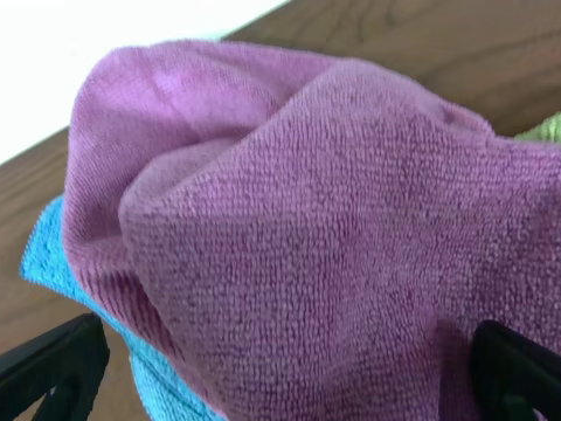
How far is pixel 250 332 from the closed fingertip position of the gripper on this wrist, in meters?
0.010

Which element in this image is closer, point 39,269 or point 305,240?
point 305,240

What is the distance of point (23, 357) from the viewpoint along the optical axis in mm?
69

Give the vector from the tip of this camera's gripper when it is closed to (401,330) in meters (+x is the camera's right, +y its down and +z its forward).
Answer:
(0.030, -0.004, 0.002)

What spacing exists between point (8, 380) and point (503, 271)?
0.109 meters

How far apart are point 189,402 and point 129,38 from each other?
0.770 feet

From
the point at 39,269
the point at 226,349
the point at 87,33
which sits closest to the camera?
the point at 226,349

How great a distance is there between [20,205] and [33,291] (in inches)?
2.52

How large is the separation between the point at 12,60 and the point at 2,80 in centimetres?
1.7

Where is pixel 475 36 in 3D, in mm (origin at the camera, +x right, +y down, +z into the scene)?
(115, -103, 220)

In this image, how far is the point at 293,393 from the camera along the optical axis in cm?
8.9

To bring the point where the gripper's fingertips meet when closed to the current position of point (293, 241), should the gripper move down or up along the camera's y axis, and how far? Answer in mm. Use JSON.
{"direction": "up", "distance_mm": 27}

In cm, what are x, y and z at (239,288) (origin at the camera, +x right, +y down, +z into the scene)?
(-1.0, 1.9, 9.3)

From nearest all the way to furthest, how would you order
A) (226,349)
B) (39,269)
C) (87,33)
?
(226,349) < (39,269) < (87,33)

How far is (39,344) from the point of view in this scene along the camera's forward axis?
7.4cm

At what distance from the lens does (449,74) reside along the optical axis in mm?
216

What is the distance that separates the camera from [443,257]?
10.0 cm

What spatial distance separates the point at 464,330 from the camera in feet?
0.317

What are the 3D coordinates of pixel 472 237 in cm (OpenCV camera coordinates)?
(5.1, 0.7, 10.0)

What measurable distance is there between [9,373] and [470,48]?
0.252 m

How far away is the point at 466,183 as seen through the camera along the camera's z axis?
100 mm

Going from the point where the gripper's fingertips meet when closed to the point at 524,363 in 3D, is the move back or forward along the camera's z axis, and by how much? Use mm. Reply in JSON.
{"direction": "back", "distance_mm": 21}

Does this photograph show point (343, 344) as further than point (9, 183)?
No

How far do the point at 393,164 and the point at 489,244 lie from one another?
3.3 centimetres

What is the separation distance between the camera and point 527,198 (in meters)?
0.097

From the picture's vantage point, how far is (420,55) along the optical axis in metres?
0.225

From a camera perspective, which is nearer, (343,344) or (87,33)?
(343,344)
